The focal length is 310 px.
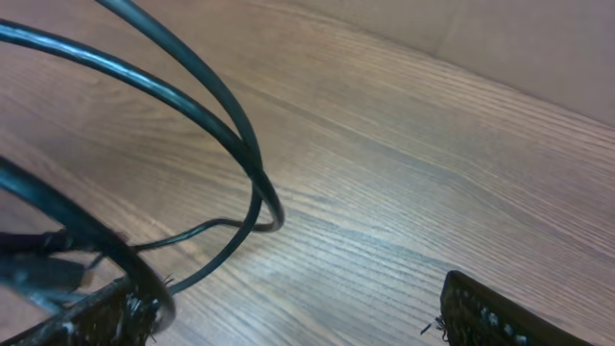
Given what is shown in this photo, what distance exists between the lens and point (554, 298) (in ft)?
1.067

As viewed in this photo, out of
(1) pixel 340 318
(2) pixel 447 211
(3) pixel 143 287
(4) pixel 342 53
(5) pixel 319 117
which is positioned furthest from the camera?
(4) pixel 342 53

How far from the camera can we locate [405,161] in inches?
15.17

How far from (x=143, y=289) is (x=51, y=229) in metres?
0.386

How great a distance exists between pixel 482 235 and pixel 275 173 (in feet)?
0.821

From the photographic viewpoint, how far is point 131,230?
1.196 feet

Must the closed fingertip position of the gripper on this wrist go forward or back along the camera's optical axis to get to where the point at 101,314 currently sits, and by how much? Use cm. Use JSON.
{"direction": "back", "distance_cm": 2.9}

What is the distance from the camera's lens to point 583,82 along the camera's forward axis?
369 millimetres

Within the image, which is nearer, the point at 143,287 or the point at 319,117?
the point at 143,287

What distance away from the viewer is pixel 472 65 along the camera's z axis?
1.393 ft

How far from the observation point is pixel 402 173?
380 millimetres

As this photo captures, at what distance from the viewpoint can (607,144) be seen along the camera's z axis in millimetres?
386

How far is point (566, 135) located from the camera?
15.41 inches

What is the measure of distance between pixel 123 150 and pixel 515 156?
497mm

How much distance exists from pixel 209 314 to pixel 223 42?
368 millimetres

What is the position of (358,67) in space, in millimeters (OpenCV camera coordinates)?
(76, -146, 438)

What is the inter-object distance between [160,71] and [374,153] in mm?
322

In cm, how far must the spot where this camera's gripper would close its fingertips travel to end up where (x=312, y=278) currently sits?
25.8

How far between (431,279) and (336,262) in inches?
4.08

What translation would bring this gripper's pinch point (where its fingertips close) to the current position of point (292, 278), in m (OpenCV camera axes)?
(-0.013, 0.082, 0.246)

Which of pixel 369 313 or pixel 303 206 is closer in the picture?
pixel 369 313

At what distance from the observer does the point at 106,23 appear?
0.482m

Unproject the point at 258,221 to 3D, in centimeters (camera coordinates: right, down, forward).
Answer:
(-5.3, 5.8, 36.4)

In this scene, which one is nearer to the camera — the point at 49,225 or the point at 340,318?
the point at 340,318

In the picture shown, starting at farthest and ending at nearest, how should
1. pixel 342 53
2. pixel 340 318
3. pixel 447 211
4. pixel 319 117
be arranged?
pixel 342 53
pixel 319 117
pixel 447 211
pixel 340 318

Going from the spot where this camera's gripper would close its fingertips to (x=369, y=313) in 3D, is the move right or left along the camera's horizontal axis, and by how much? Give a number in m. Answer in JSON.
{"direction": "right", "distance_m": 0.068}

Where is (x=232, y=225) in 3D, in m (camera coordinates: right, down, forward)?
(-0.084, 0.063, 0.363)
